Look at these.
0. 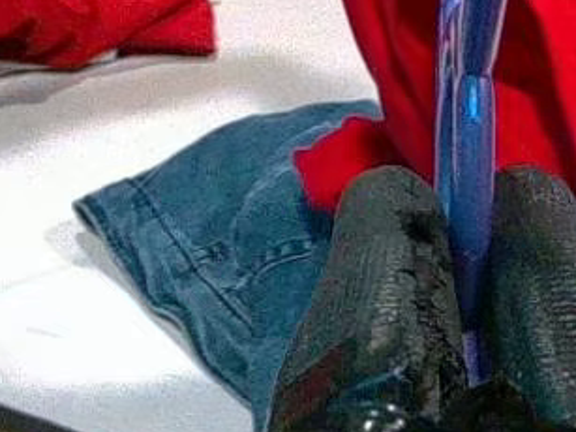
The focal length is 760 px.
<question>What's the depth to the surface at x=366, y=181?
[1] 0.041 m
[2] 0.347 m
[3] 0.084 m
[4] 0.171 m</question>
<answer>[3] 0.084 m</answer>
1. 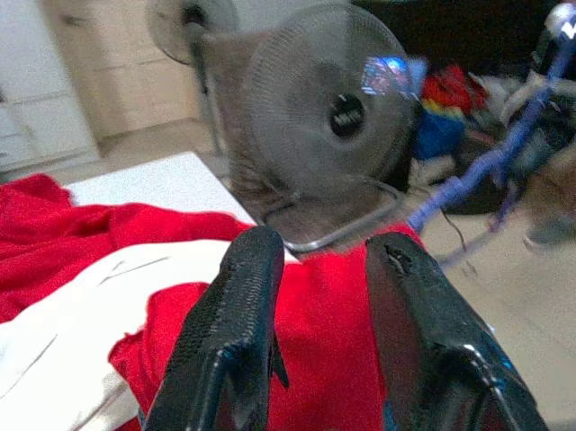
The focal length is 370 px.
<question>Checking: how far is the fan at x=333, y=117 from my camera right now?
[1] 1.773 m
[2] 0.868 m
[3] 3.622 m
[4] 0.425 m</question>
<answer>[2] 0.868 m</answer>
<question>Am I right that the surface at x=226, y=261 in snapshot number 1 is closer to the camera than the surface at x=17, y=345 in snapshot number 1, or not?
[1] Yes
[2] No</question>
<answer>[1] Yes</answer>
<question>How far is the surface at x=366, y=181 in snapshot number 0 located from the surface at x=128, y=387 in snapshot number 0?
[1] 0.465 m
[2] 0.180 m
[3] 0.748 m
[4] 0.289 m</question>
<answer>[4] 0.289 m</answer>
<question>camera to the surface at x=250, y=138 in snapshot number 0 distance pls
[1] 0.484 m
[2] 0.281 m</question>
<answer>[1] 0.484 m</answer>
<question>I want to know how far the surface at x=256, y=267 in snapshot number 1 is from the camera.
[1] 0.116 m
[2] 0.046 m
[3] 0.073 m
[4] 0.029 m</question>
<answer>[3] 0.073 m</answer>
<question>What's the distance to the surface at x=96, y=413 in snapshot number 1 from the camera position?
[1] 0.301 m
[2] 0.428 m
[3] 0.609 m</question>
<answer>[1] 0.301 m</answer>
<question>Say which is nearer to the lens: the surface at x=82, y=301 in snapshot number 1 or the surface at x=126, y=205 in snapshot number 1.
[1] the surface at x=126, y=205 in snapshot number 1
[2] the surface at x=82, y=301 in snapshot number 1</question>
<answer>[2] the surface at x=82, y=301 in snapshot number 1</answer>
